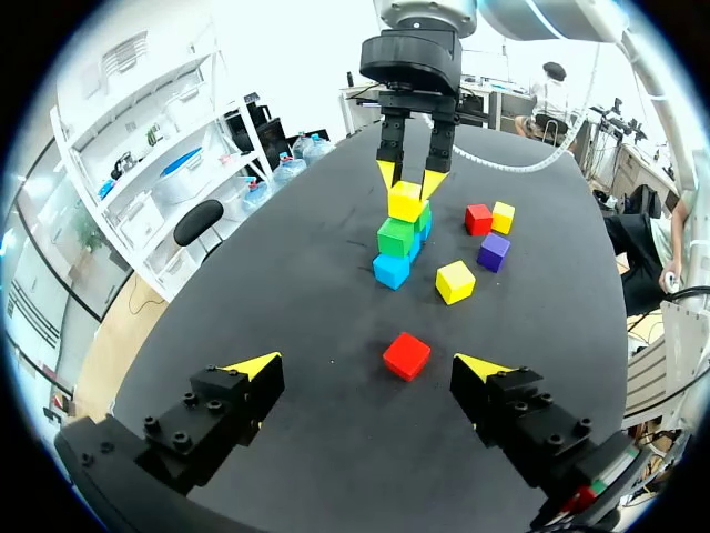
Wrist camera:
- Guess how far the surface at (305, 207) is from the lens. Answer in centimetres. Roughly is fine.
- Approx. 41 cm.
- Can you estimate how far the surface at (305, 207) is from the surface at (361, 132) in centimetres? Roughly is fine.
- Approx. 42 cm.
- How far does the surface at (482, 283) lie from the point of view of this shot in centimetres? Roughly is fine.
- Approx. 25 cm.
